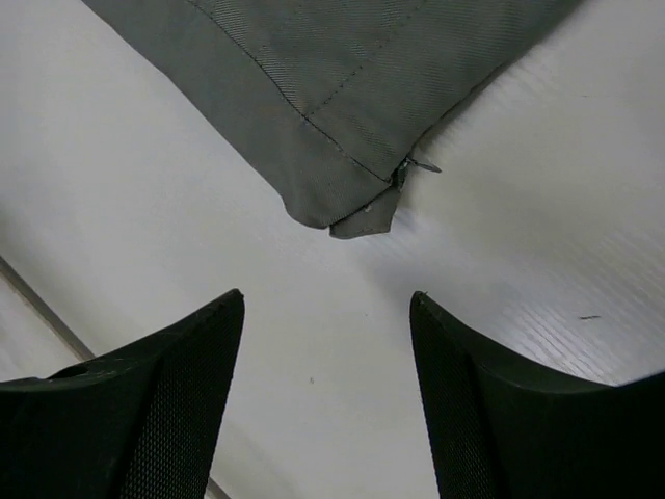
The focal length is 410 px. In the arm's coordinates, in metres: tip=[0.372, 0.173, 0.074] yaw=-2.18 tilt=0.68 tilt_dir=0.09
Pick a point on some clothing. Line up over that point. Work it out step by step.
Clothing: at (343, 62)
Where the gripper would land: (389, 244)
Offset right in the image ≈ -0.017 m
Offset up in the image ≈ 0.082 m
Image right, in the arm's axes = (cos(yaw), sin(yaw)) = (cos(-2.18), sin(-2.18)) = (-0.572, -0.820)
Image up, in the arm's axes = (-sin(yaw), cos(yaw)) = (0.820, -0.572)
Move = offset right · image right + offset up · image up = -0.017 · (-0.572, -0.820) + 0.082 · (0.820, -0.572) = (0.077, -0.033) m
Goal = tip + move = (0.372, 0.173) + (0.077, -0.033) = (0.449, 0.140) m
Distance to move = √(0.077² + (-0.033)²) = 0.084 m
Lined up already (within 0.02 m)? 0.084 ≥ 0.02, so no
